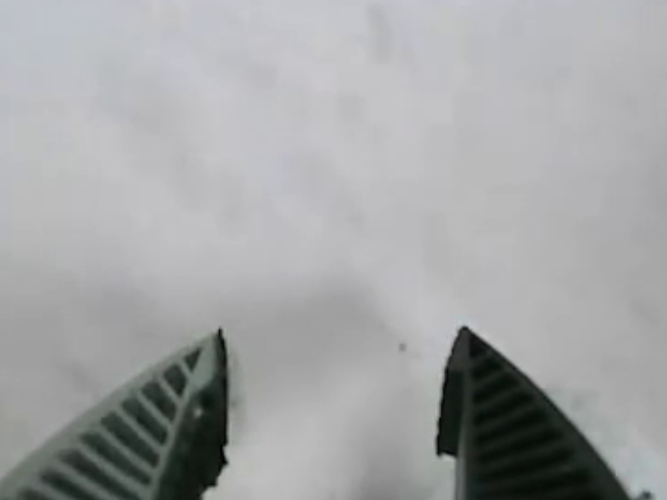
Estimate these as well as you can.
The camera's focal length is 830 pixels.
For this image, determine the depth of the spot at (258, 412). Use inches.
6.1 in.
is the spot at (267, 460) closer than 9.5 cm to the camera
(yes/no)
No.
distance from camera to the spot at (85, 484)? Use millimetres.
95 mm.
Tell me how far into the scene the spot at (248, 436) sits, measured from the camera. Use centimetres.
15.7 cm.
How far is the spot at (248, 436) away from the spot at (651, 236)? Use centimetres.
8.2 cm.
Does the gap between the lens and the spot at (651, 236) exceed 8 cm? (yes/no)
Yes.
